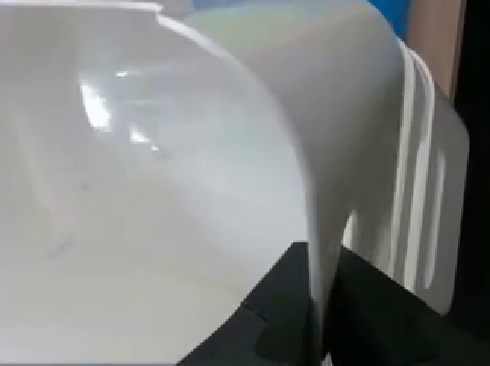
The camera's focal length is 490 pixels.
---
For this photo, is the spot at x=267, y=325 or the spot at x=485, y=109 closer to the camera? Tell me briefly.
Pretty sure it's the spot at x=267, y=325.
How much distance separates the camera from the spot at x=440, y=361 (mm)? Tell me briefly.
It's 57 millimeters away.
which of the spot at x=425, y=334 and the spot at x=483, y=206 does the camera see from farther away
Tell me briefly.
The spot at x=483, y=206 sits farther back.
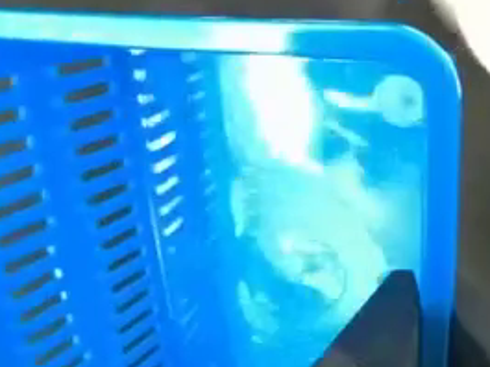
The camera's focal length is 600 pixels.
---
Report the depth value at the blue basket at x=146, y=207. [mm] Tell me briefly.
Close to 185 millimeters.
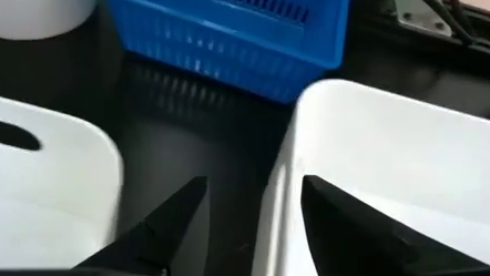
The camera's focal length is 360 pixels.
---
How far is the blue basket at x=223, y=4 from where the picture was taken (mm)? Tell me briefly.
I'd say 309 millimeters.
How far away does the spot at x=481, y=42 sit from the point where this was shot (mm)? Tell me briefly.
329 millimeters or so.
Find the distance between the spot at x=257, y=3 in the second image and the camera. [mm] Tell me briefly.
Close to 243 millimeters.
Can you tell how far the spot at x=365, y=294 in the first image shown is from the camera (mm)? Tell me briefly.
I'd say 78 millimeters.
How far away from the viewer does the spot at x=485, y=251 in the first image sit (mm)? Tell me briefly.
It's roughly 397 millimeters from the lens.
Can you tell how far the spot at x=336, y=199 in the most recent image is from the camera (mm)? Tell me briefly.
I'd estimate 87 millimeters.
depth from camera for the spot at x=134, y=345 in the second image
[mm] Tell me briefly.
Depth: 187 millimeters.
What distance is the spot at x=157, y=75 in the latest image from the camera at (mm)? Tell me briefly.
It's roughly 251 millimeters from the lens.
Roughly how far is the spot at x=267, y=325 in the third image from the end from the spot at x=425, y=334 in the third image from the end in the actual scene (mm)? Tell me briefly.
That's roughly 21 millimeters.
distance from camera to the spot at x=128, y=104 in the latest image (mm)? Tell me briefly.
It's about 233 millimeters away.
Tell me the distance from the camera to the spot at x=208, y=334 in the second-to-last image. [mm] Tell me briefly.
Somewhere near 206 millimeters.
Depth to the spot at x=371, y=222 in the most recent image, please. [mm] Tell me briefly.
74 millimeters or so.
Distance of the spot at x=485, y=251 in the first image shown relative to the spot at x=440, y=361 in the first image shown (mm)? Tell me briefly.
Straight line: 385 millimeters.
